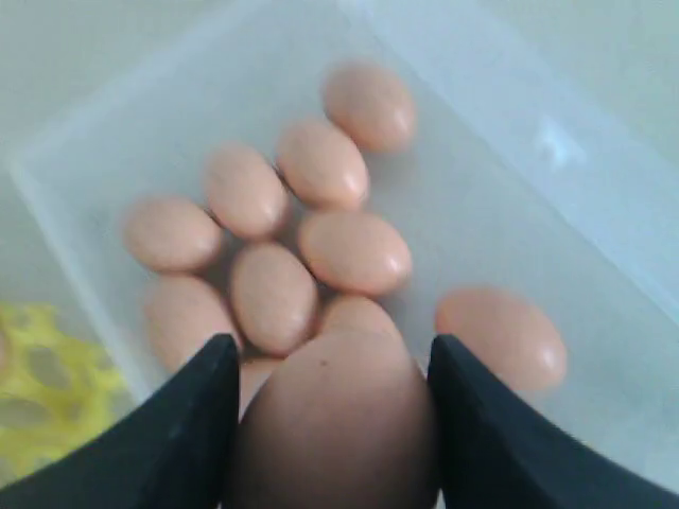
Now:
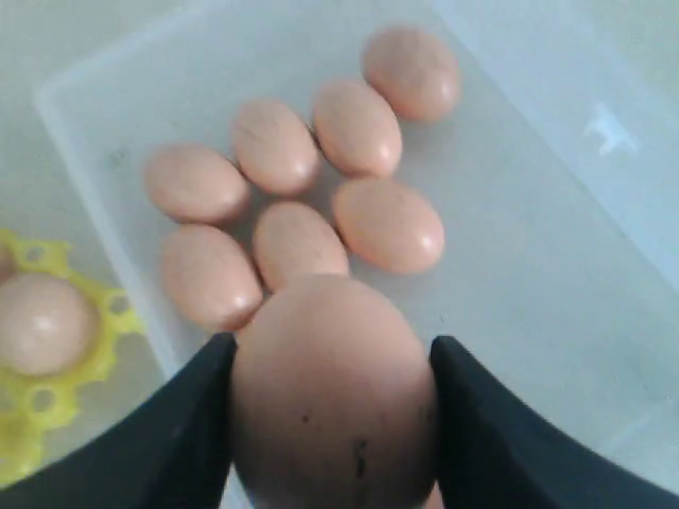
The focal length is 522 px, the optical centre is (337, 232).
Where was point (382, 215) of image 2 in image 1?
[352, 247]
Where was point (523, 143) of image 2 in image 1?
[484, 162]
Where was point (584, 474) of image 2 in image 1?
on the gripper
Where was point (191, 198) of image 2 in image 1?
[167, 250]
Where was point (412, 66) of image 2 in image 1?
[367, 101]
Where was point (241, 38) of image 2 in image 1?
[205, 89]
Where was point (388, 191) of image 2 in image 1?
[356, 223]
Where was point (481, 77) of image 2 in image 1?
[437, 103]
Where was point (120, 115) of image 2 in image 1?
[94, 174]
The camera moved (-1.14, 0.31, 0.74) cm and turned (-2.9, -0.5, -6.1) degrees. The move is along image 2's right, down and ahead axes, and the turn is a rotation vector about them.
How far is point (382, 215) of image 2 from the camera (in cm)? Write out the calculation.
Match in image 1: (352, 247)
Lens distortion: small
Without the rotation = (352, 247) rotated by (2.9, 0.5, 6.1) degrees = (356, 222)
Parallax in x = 356 - 382 = -26 px
Pixels from centre = 356 - 337 = 19 px
Depth = (focal length * move right - pixels from centre * move ahead) / parallax = (522 * (-1.14) - 19 * 0.74) / (-26) = (-595.08 - 14.06) / (-26) = -609.14 / (-26) = 23.4 cm
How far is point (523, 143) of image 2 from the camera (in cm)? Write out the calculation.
Match in image 1: (484, 162)
Lens distortion: small
Without the rotation = (484, 162) rotated by (2.9, 0.5, 6.1) degrees = (498, 151)
Parallax in x = 498 - 523 = -25 px
Pixels from centre = 498 - 337 = 161 px
Depth = (focal length * move right - pixels from centre * move ahead) / parallax = (522 * (-1.14) - 161 * 0.74) / (-25) = (-595.08 - 119.14) / (-25) = -714.22 / (-25) = 28.6 cm
